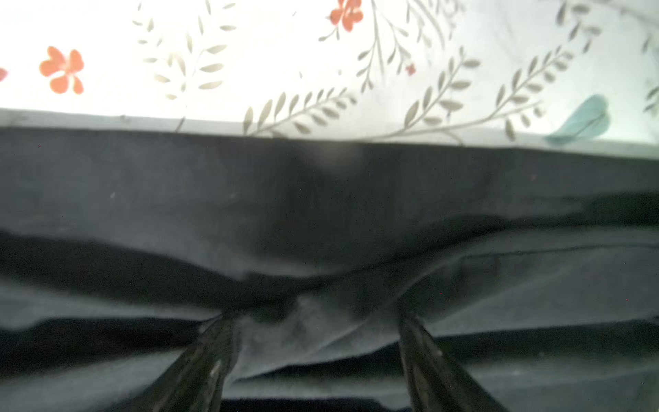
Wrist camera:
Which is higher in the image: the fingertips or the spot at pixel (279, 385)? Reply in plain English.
In the image, the fingertips appear higher than the spot at pixel (279, 385).
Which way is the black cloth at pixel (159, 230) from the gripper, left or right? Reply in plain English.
Relative to my fingers, the black cloth at pixel (159, 230) is on my left.
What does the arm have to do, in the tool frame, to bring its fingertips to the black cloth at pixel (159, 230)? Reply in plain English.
The TCP reaches the black cloth at pixel (159, 230) after a tool-frame translation of 2.5 inches to the left, 1.3 inches up and 0.8 inches forward.
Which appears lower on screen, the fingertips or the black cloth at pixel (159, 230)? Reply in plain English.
The fingertips are lower in the shot.
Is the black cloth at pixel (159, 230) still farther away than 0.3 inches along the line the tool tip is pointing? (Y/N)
Y.
